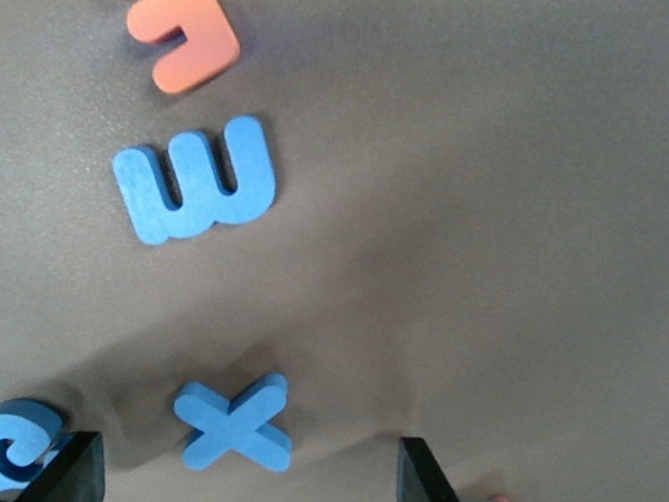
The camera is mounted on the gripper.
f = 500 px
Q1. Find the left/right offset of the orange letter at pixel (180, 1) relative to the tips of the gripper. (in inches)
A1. Around 0.5 inches left.

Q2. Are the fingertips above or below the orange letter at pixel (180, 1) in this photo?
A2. The fingertips appear below the orange letter at pixel (180, 1) in the photo.

